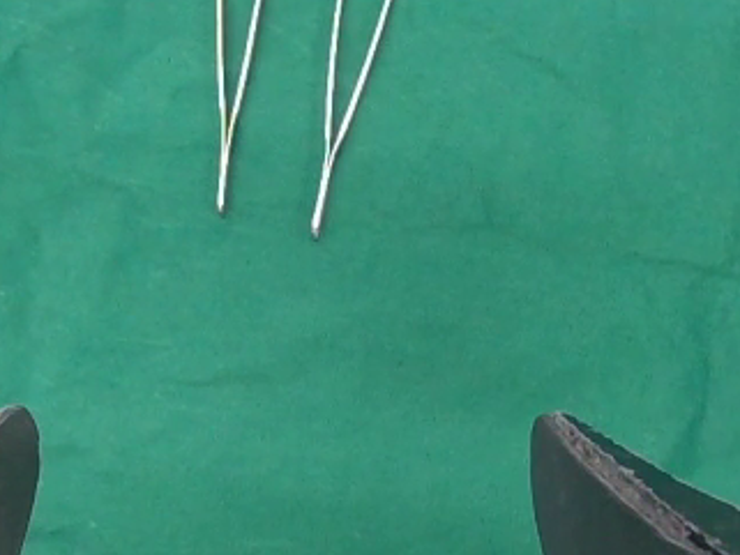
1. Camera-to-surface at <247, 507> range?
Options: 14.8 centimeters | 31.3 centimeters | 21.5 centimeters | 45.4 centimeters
31.3 centimeters
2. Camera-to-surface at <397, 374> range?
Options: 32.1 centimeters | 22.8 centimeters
32.1 centimeters
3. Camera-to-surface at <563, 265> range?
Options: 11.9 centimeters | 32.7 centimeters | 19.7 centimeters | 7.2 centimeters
32.7 centimeters
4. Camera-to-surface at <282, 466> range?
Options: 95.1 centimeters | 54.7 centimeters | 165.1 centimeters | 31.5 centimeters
31.5 centimeters
